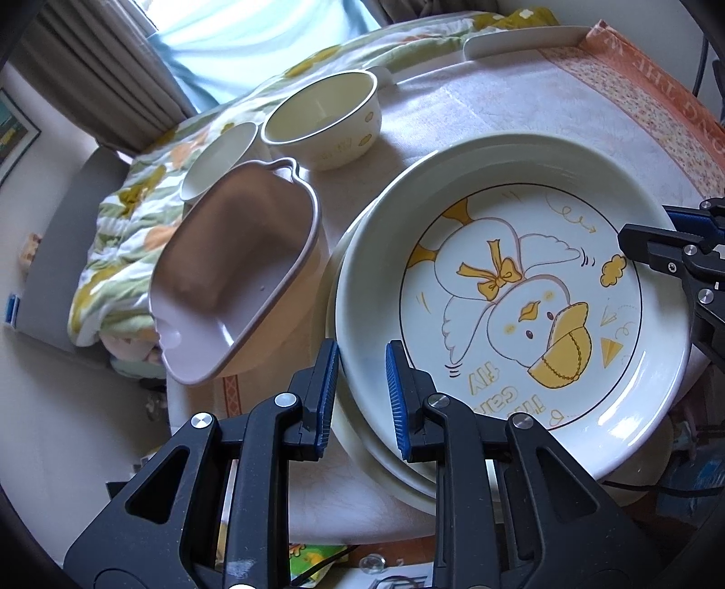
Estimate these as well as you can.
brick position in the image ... not in the image
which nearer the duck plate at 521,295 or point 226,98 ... the duck plate at 521,295
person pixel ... not in frame
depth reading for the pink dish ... 23.1 centimetres
